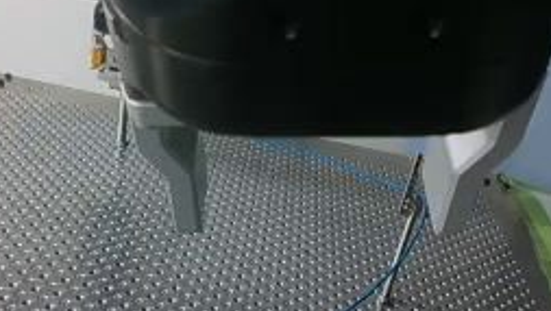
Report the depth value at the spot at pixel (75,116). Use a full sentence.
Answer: Seen from the camera, the spot at pixel (75,116) lies at a depth of 93.0 cm.
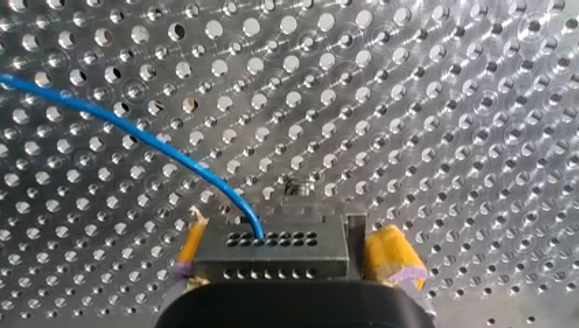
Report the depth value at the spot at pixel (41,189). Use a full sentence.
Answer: Seen from the camera, the spot at pixel (41,189) lies at a depth of 26.2 cm.
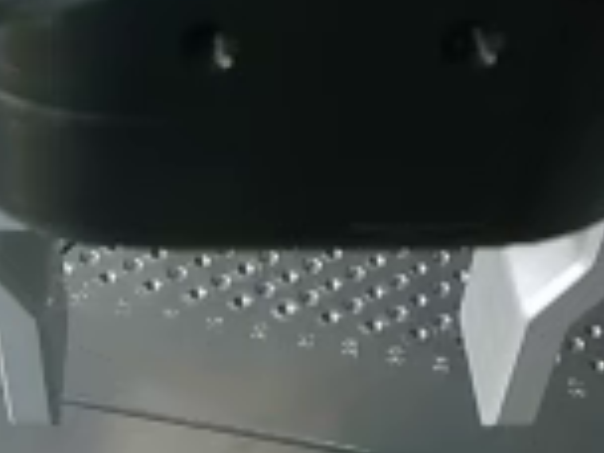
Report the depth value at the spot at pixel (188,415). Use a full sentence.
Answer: Seen from the camera, the spot at pixel (188,415) lies at a depth of 47.9 cm.
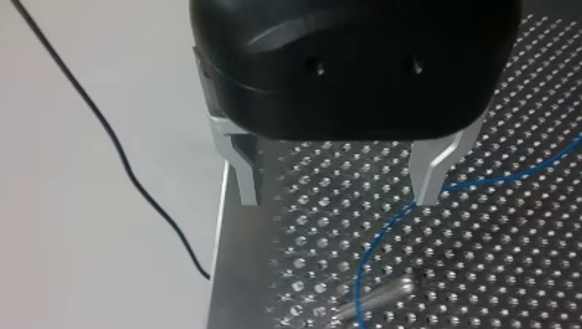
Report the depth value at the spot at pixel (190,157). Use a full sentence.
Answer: Seen from the camera, the spot at pixel (190,157) lies at a depth of 42.3 cm.
